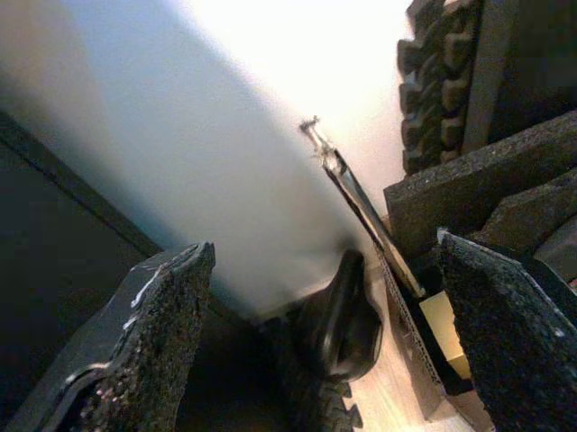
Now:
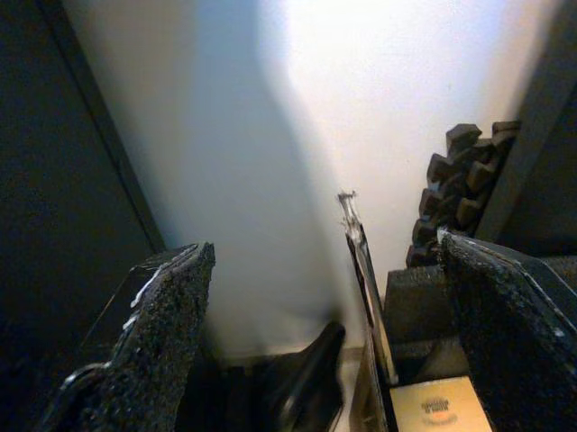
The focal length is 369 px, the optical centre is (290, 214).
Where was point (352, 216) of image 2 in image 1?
[323, 144]
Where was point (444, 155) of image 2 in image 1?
[411, 38]
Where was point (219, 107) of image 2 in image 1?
[141, 68]
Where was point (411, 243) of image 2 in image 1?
[403, 147]
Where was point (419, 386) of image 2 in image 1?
hidden
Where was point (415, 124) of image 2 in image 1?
[367, 13]
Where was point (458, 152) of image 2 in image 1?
[426, 29]
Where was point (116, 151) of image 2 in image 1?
[43, 157]
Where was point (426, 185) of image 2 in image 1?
[401, 80]
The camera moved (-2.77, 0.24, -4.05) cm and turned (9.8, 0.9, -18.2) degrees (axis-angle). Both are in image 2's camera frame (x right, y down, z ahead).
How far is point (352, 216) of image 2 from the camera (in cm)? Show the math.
Same point in image 1: (323, 144)
Lens distortion: small
Without the rotation = (323, 144) rotated by (-9.8, -0.9, 18.2) degrees = (327, 220)
Disparity in x = 327 - 352 = -25 px
Pixels from centre = 327 - 290 = 37 px
Depth = (focal length * move right - pixels from centre * move ahead) / disparity = (369 * (-2.77) - 37 * (-4.05)) / (-25) = (-1022.13 - (-149.85)) / (-25) = -872.28 / (-25) = 34.9 cm
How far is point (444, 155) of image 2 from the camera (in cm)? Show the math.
Same point in image 1: (411, 38)
Lens distortion: small
Without the rotation = (411, 38) rotated by (-9.8, -0.9, 18.2) degrees = (435, 152)
Disparity in x = 435 - 444 = -9 px, too small to triangulate
Estimated depth ≈ 45.3 cm
